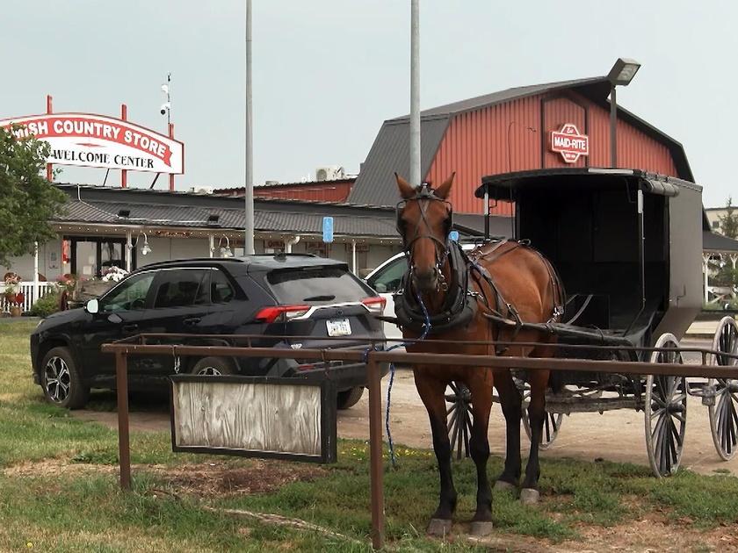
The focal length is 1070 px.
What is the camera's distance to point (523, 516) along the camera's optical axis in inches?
265

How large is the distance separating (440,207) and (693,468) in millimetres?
3822

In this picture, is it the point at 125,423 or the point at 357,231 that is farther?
the point at 357,231

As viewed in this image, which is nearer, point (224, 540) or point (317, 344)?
point (224, 540)

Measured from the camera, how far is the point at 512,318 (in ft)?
24.7

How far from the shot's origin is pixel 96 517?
6.78 metres

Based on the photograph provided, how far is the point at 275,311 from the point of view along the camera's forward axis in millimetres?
11199

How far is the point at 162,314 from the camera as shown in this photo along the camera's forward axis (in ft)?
39.7

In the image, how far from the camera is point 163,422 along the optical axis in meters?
11.7

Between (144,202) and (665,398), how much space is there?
104 feet

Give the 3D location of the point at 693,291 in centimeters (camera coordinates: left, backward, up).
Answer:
(-296, -997, -14)

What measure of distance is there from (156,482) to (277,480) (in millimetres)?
912

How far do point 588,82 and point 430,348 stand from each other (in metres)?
46.5

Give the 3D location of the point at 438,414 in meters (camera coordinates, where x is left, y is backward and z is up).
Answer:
(-0.43, -6.64, -0.85)

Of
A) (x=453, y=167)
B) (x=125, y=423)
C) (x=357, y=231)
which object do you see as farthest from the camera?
(x=453, y=167)

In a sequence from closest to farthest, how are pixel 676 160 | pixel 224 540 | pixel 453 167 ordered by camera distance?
1. pixel 224 540
2. pixel 453 167
3. pixel 676 160

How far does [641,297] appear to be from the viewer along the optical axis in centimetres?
954

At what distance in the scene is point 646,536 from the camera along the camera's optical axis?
6394 mm

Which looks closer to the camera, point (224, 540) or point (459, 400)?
point (224, 540)

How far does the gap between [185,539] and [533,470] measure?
260 centimetres

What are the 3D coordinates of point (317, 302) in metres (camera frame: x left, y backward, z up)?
(0.55, -11.56, -0.28)

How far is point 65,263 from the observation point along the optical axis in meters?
35.1

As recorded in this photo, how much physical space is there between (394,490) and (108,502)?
1.98 meters
